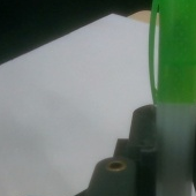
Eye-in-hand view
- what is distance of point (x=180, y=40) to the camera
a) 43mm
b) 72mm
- b)
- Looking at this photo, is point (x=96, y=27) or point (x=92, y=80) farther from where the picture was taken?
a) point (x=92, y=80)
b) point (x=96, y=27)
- b)
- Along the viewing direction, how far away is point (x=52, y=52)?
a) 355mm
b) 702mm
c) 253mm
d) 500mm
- d)
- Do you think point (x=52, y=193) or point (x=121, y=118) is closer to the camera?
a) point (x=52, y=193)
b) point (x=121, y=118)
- a)
